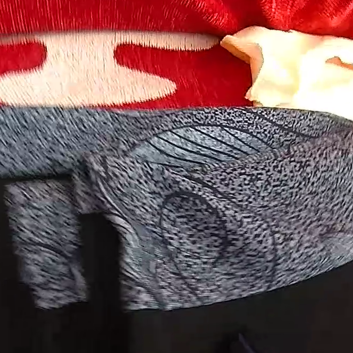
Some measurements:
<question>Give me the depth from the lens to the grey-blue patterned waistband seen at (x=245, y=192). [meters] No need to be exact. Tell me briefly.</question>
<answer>0.13 metres from the camera.</answer>
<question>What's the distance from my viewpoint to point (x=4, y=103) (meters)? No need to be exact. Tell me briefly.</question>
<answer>Depth: 0.16 metres.</answer>
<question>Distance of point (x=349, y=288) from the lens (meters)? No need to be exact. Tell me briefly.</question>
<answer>The camera is 0.14 metres from point (x=349, y=288).</answer>
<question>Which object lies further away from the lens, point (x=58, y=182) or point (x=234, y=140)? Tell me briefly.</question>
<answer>Point (x=234, y=140) is the farther one.</answer>
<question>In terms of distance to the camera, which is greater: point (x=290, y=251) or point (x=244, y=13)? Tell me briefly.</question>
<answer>Probably point (x=244, y=13).</answer>
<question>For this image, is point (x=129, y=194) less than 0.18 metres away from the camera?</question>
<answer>yes</answer>
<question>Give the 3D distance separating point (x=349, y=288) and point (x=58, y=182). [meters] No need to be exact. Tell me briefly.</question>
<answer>They're about 0.14 metres apart.</answer>
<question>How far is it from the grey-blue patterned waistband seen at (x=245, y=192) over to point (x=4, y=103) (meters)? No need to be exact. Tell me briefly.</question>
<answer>Roughly 0.13 metres.</answer>
